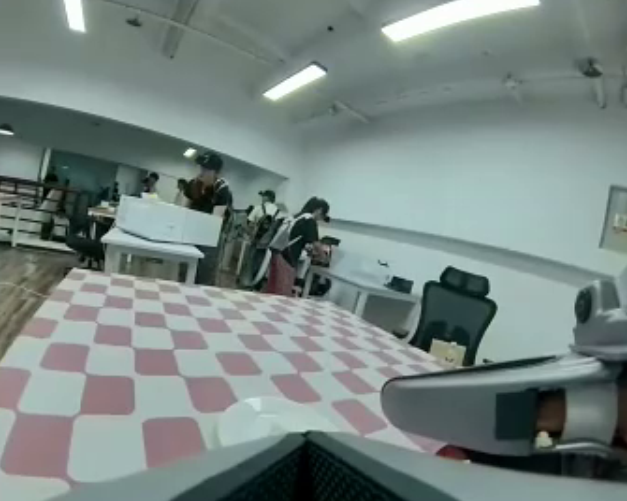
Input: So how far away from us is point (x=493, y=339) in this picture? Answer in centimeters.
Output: approx. 235.5 cm
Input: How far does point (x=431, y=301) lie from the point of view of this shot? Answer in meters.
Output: approx. 1.890 m
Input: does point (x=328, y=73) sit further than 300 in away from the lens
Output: no
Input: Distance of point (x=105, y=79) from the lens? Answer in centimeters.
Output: approx. 337.7 cm
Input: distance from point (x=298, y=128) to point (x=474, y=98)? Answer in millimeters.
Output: approx. 3192 mm
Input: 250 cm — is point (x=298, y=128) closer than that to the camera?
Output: no
